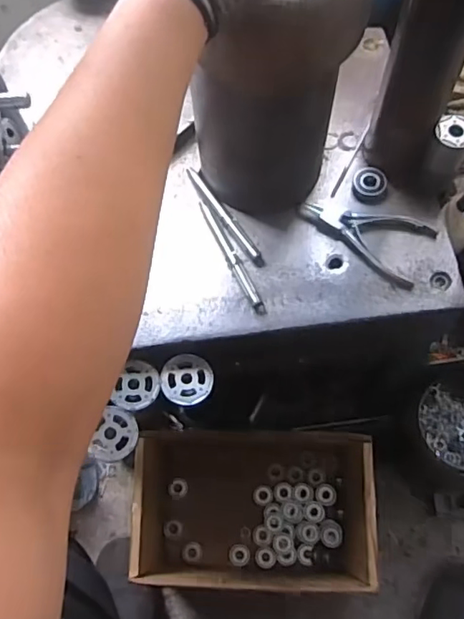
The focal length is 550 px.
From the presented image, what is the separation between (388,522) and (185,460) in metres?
0.335

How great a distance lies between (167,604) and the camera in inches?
32.63

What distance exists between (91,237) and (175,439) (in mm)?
674

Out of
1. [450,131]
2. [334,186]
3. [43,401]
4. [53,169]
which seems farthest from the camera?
[334,186]

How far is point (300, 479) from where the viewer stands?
85.2 centimetres

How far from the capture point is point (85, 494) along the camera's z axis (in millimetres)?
879

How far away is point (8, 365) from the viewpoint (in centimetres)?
21.0

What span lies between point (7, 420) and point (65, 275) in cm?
6.3

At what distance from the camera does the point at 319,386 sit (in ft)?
2.748

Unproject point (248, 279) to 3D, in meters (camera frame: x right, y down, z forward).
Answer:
(0.015, -0.029, 0.542)

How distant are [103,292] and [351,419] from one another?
28.04 inches

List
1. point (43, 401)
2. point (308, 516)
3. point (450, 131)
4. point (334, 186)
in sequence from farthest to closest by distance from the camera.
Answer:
point (308, 516), point (334, 186), point (450, 131), point (43, 401)

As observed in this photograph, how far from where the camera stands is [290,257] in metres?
0.561

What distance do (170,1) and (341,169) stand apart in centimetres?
34.8

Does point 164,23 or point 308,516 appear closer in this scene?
point 164,23

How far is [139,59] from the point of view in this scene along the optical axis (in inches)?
10.72

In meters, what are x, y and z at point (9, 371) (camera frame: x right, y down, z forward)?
(-0.087, 0.024, 0.210)

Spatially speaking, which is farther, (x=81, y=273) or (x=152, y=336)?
(x=152, y=336)

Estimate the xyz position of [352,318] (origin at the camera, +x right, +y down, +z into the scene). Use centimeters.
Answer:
(11.6, 0.9, 53.2)

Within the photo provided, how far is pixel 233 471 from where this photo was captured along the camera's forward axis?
86.7cm

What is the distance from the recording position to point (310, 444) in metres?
0.856

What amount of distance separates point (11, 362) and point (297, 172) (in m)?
0.416

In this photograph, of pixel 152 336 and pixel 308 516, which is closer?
pixel 152 336
